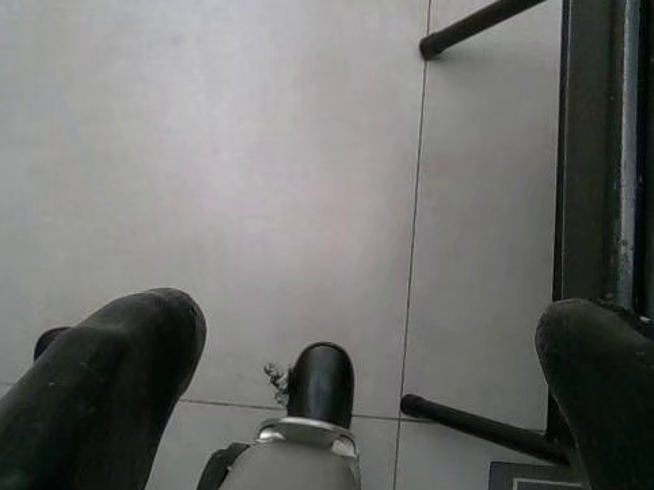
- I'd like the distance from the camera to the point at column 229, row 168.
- roughly 63.9 centimeters
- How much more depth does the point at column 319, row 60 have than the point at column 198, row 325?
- roughly 53.6 centimeters
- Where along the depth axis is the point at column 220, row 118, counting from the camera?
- roughly 64.0 centimeters
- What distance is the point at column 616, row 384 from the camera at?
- roughly 7.8 centimeters
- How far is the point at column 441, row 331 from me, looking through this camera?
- roughly 63.9 centimeters
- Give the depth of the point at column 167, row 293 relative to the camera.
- roughly 10.0 centimeters
